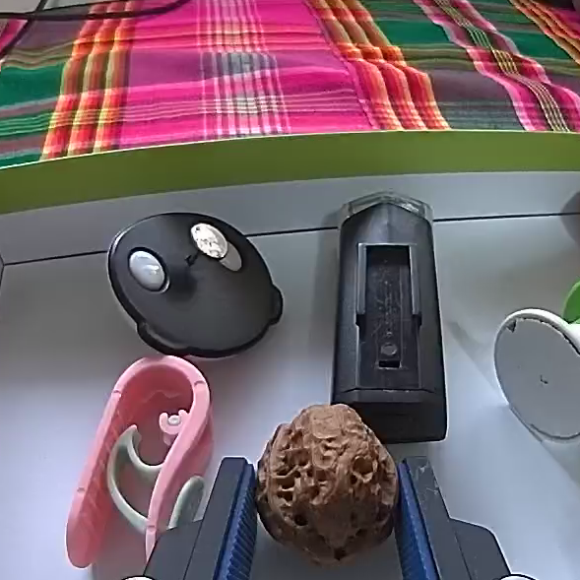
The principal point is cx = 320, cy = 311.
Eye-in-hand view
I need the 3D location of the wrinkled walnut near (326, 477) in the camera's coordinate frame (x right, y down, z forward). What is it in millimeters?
[0, 27, 103]
